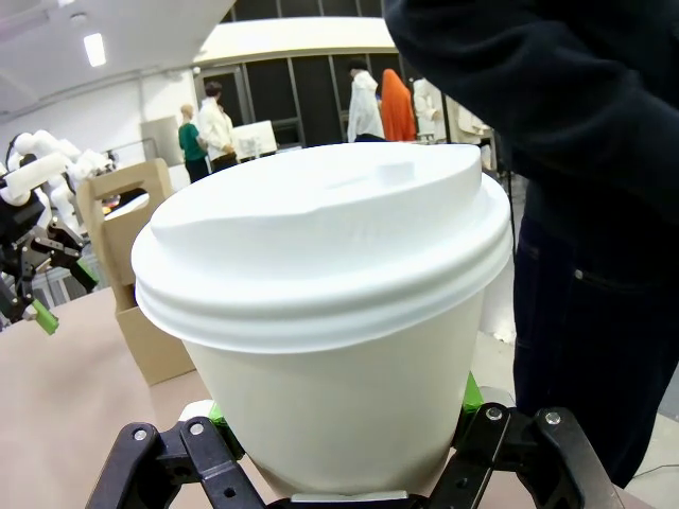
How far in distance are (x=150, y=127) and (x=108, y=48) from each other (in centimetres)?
187.4

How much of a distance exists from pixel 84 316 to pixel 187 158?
4159 millimetres

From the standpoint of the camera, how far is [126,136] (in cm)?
515.6

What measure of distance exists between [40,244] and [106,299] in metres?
0.34

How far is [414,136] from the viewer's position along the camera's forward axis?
424.8 cm

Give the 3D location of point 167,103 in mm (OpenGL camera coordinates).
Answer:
(-2706, 2523, -5325)

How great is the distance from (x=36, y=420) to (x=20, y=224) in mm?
223

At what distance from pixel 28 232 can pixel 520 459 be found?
1.548 ft

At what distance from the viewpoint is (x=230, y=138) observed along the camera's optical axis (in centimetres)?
404.6

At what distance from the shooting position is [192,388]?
362 millimetres

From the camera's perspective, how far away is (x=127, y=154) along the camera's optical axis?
17.072 ft

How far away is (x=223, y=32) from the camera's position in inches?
198.96

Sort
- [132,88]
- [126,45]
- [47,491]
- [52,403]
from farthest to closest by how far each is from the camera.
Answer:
[132,88] > [126,45] > [52,403] > [47,491]

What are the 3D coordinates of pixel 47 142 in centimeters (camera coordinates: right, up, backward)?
(-152.3, 63.2, -153.7)

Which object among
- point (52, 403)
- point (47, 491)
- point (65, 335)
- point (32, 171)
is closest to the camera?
point (47, 491)

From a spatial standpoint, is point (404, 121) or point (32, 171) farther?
point (404, 121)

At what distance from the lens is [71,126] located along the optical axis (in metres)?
4.68

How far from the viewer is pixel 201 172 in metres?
4.36

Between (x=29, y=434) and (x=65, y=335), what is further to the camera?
(x=65, y=335)

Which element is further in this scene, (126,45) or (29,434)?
(126,45)

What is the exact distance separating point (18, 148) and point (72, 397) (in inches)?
71.34

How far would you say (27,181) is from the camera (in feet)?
0.91

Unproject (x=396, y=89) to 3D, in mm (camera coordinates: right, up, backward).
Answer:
(675, 2055, -4228)
